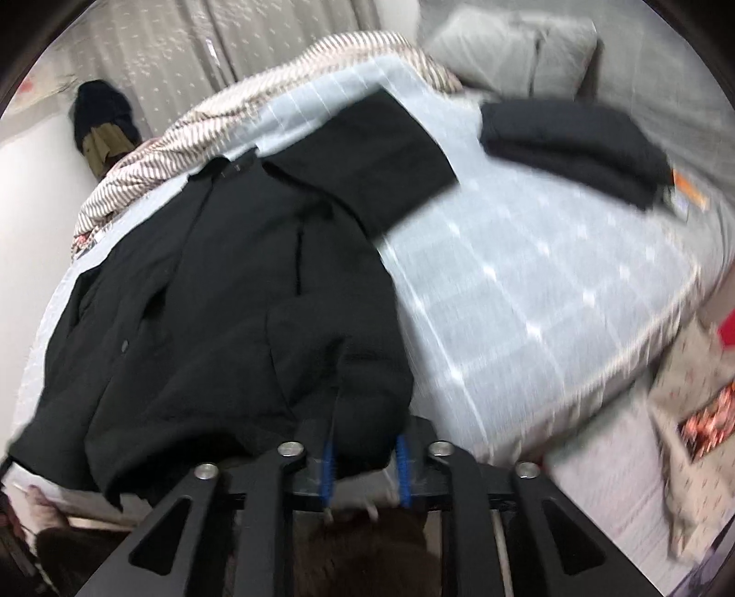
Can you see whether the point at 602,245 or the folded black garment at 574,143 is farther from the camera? the folded black garment at 574,143
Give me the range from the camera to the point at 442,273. 0.233 m
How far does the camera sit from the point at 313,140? 0.278 m
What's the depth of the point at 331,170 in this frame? 0.274 m
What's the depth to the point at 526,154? 0.300 m
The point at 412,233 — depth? 0.270 m
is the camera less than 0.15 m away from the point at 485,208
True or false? false
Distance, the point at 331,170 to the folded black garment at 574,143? 0.332 m
